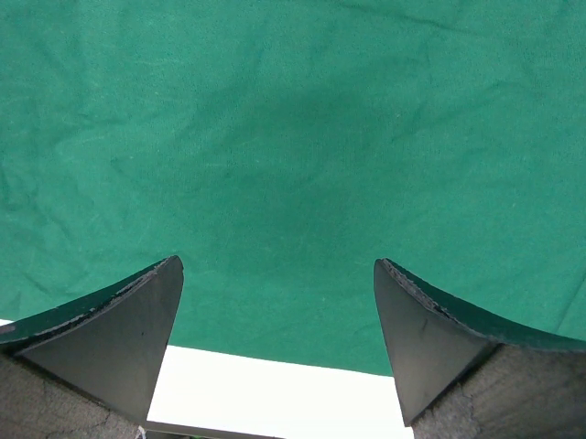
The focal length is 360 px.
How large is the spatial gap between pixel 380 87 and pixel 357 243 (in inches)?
4.72

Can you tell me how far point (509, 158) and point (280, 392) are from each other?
0.945 feet

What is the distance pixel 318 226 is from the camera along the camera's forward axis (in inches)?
11.34

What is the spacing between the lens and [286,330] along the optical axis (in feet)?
1.060

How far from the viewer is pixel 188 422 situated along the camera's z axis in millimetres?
364

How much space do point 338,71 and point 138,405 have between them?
22.7cm

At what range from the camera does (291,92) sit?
25.2 centimetres

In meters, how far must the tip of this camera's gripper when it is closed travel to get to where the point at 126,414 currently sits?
0.074

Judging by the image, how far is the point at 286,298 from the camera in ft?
1.022

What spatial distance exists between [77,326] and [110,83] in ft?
0.738

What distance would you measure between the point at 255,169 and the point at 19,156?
17.8 centimetres

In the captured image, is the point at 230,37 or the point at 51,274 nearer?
the point at 230,37

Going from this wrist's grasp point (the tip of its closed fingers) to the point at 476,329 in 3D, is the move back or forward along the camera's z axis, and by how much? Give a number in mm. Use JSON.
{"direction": "back", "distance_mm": 74}

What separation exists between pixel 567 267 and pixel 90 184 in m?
0.395

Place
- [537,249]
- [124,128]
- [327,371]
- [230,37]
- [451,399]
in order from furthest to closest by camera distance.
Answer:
1. [327,371]
2. [537,249]
3. [124,128]
4. [230,37]
5. [451,399]

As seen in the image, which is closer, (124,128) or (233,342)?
(124,128)

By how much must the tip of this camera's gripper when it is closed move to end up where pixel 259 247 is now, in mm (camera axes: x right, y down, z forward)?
(-21, 2, 145)

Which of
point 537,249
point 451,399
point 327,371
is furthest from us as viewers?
point 327,371

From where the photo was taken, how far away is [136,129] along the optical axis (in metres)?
0.261

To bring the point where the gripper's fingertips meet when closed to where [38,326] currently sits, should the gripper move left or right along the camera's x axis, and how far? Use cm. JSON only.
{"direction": "left", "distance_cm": 4.9}

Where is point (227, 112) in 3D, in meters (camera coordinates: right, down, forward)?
(-0.045, -0.080, 0.257)

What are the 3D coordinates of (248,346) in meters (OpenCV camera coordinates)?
(-0.039, 0.112, 0.329)

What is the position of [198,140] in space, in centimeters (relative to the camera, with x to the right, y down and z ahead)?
(-6.8, -6.1, 26.4)

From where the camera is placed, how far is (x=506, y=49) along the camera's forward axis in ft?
0.798

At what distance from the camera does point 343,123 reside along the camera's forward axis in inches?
10.25

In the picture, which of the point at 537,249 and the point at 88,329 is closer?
the point at 88,329

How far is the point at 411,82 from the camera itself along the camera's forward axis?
25.1 centimetres
